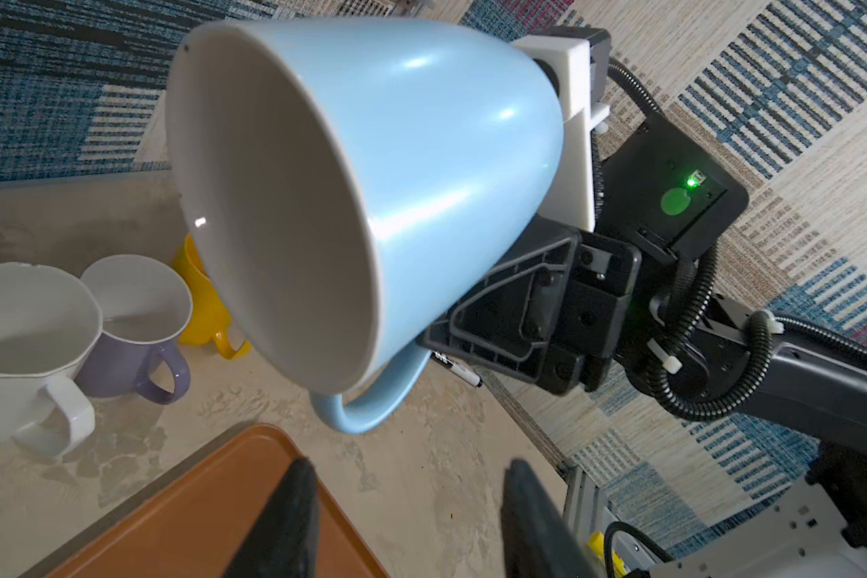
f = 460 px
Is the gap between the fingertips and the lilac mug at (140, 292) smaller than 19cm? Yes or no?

No.

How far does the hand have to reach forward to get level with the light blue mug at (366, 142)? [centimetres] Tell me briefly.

Close to 1.8cm.

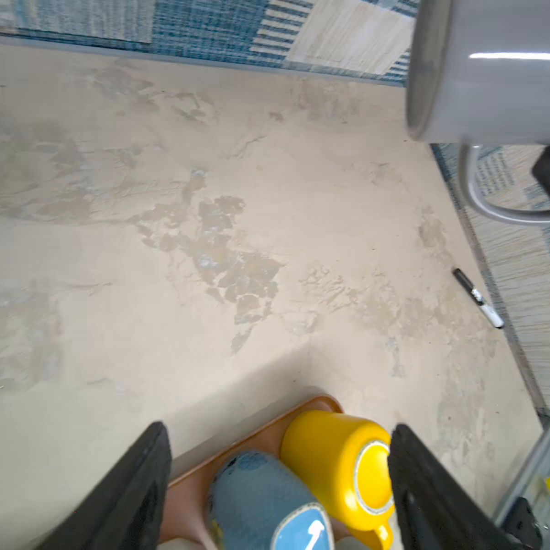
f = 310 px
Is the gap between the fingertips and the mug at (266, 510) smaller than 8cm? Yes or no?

No.

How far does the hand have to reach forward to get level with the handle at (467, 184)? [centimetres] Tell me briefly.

Close to 10.4cm.

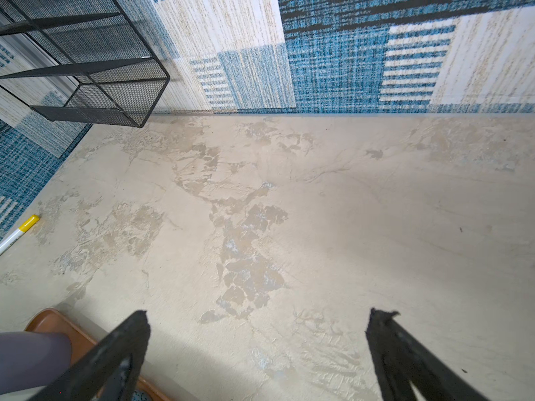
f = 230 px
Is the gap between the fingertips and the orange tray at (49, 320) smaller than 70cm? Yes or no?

Yes.

